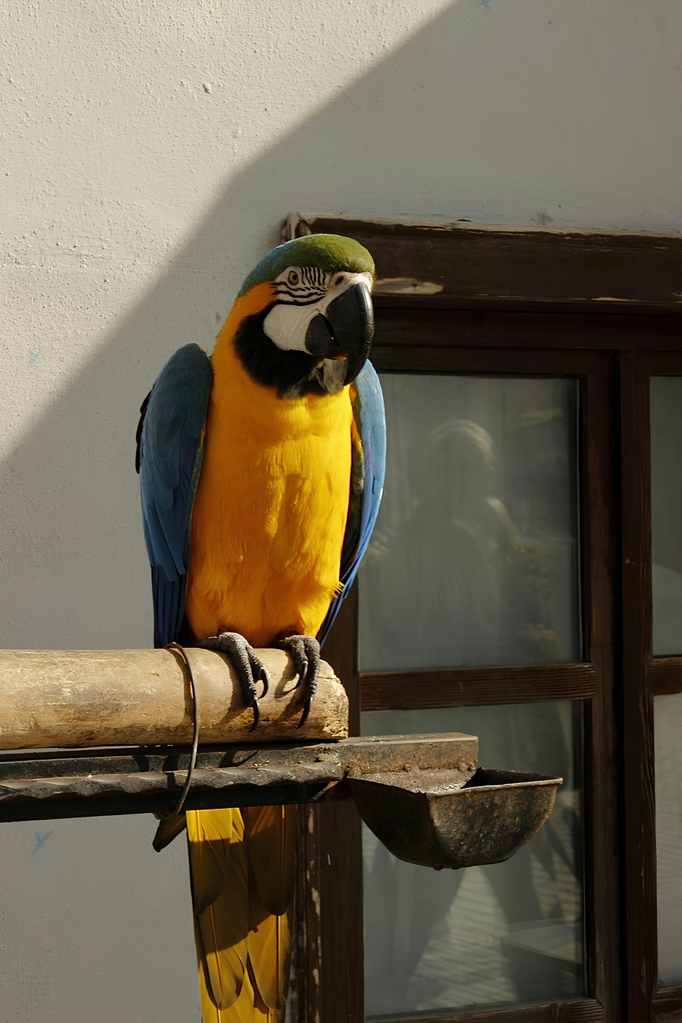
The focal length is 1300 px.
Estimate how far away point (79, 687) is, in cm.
105.3
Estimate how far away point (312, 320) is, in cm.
123.1
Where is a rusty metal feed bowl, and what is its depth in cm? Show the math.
Pixel: (455, 814)
Edges: (361, 814), (551, 810)
Size in the image = √((551 - 361)² + (814 - 810)²) = 190 px
Physical size ≈ 15.0 cm
Depth = focal length · physical size / size in the image = 1300 · 15.0 / 190 = 102.6 cm
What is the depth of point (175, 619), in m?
1.39
